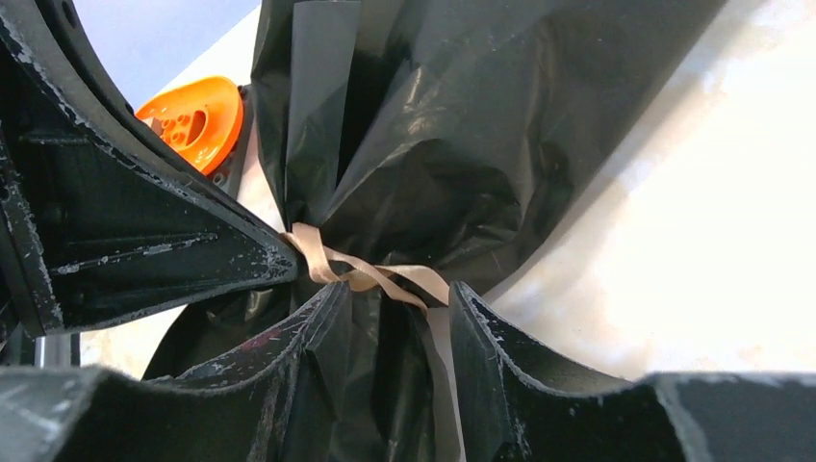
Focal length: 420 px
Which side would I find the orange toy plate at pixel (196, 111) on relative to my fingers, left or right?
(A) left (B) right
(A) left
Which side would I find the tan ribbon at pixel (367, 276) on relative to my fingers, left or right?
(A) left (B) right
(A) left
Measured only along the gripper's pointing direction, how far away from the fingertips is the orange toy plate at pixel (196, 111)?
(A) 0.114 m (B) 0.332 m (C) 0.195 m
(C) 0.195 m
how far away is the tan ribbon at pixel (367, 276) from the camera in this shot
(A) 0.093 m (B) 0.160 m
(B) 0.160 m
